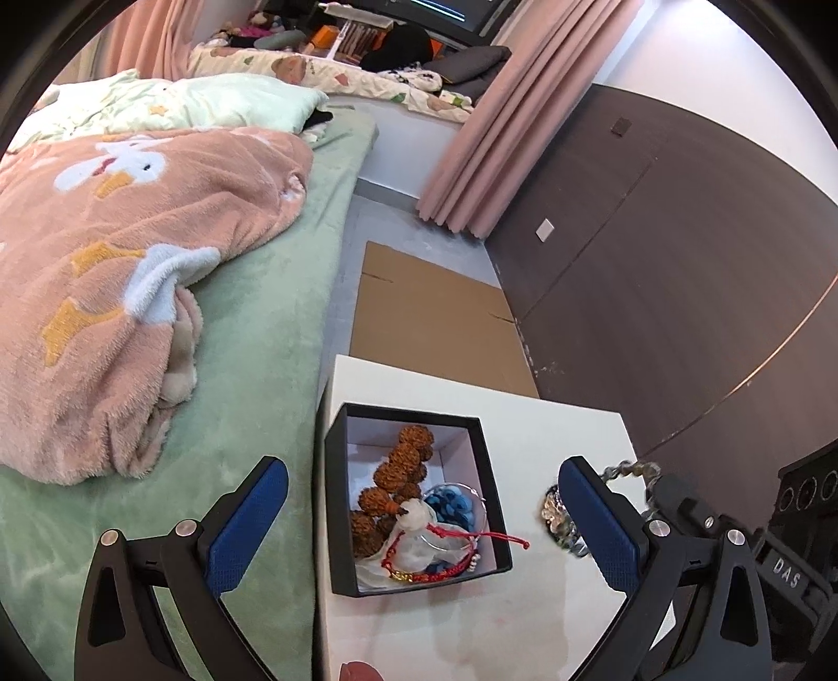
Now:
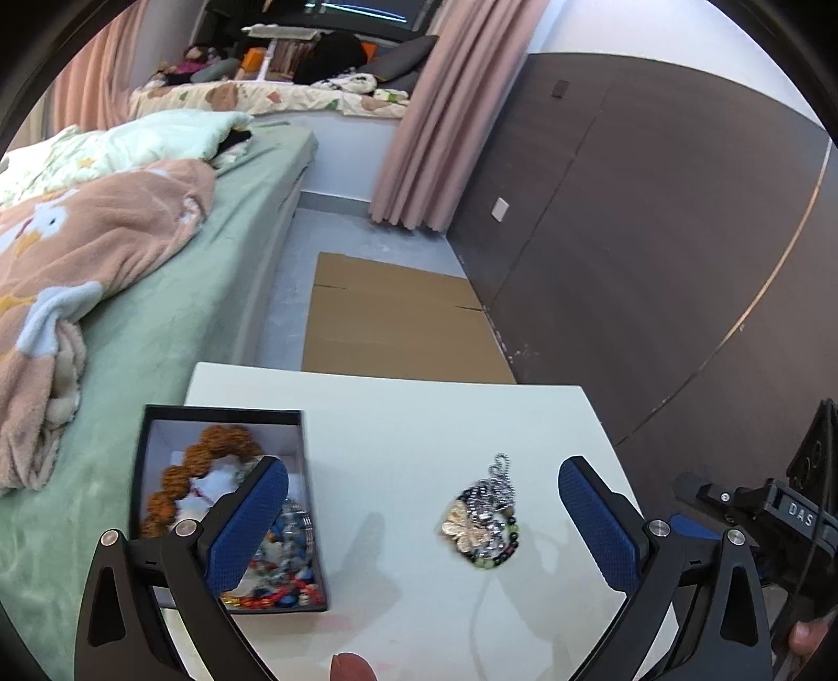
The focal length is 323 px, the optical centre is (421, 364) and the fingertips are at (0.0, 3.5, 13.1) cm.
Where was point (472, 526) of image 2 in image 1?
[559, 514]
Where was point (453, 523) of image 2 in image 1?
[547, 510]
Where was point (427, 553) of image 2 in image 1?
[529, 532]
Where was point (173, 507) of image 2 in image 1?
[394, 504]
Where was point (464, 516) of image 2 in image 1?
[554, 505]
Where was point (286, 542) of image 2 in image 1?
[463, 524]
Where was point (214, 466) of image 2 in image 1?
[426, 465]
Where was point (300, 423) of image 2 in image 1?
[479, 428]
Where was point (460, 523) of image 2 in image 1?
[552, 510]
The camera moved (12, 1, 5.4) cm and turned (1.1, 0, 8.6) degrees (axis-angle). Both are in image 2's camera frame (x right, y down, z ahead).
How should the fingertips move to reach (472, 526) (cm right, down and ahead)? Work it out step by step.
In image 1: (559, 514)
Lens distortion: too large to triangulate
Depth ≈ 22.1 cm
Right of the camera ≈ 3.8 cm
Down from the camera ≈ 12.3 cm
Offset = (right, down, depth) - fingertips = (3.8, 12.3, 22.1) - (0.0, 3.5, 13.1) = (3.8, 8.8, 9.0) cm
Between the fingers? no
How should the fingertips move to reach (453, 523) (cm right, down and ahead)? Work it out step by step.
In image 1: (547, 510)
Lens distortion: too large to triangulate
Depth ≈ 21.8 cm
Right of the camera ≈ 2.3 cm
Down from the camera ≈ 11.8 cm
Offset = (right, down, depth) - fingertips = (2.3, 11.8, 21.8) - (0.0, 3.5, 13.1) = (2.3, 8.3, 8.7) cm
Between the fingers? no
